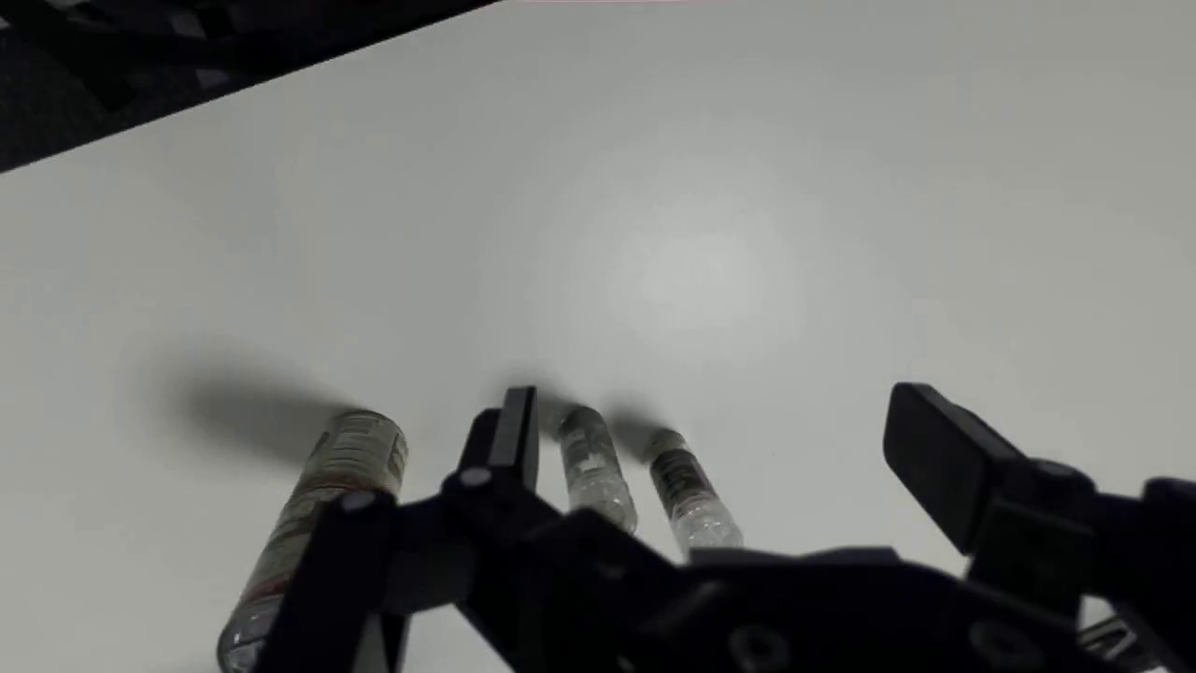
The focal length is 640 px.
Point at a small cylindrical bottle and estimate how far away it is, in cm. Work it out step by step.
Position in the image: (595, 482)
Opposite edges: (566, 481), (618, 465)
Size in the image = sqrt((618 - 566)**2 + (481 - 465)**2) = 54 px
Actual size ~ 3.9 cm
Depth = focal length * actual size / size in the image = 640 * 3.9 / 54 = 46.2 cm
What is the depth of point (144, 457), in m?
0.511
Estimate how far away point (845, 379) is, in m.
0.577
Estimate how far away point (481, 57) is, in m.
0.442
